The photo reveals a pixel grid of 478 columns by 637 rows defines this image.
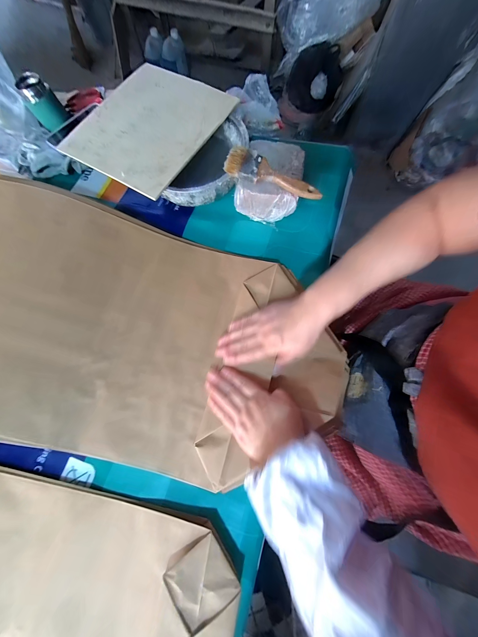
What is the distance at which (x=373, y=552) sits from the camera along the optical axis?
0.211m

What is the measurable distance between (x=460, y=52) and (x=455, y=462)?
1.480 metres

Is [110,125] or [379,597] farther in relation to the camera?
[110,125]

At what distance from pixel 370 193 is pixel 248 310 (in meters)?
1.390

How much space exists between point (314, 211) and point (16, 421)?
23.42 inches

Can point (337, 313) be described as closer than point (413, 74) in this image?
Yes

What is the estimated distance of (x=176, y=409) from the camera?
1.064ft

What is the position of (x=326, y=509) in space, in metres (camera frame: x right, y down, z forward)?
(0.086, 0.186, 0.211)

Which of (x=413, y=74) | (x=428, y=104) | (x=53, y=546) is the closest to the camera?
(x=53, y=546)

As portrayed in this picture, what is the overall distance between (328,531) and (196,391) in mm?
216

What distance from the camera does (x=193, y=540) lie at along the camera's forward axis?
287mm

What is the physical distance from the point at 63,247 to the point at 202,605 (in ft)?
1.782

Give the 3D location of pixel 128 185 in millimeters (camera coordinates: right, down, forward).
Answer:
(-193, -234, 379)

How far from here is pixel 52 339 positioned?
12.40 inches

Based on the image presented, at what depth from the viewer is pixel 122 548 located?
0.298 metres

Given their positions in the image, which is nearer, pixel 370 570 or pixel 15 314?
pixel 370 570

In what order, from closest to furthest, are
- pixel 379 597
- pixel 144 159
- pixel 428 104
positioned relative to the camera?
pixel 379 597 < pixel 144 159 < pixel 428 104

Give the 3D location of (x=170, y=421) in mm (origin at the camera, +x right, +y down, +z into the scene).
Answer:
(-101, 153, 320)

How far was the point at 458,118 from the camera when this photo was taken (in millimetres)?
927

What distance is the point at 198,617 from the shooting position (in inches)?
10.45

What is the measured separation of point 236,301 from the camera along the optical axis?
367 mm

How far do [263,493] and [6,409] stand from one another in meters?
0.338

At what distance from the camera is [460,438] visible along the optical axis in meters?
0.179
